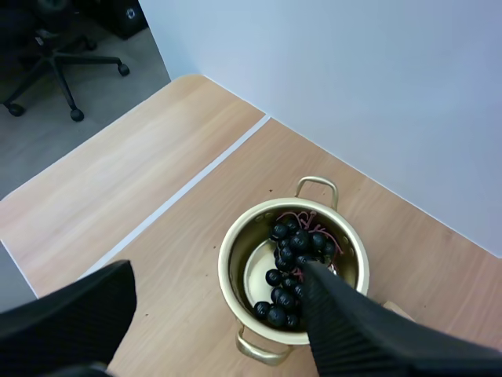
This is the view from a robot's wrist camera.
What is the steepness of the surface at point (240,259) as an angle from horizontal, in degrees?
77
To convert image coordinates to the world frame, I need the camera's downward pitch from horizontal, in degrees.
58
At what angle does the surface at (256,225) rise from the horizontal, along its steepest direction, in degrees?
79
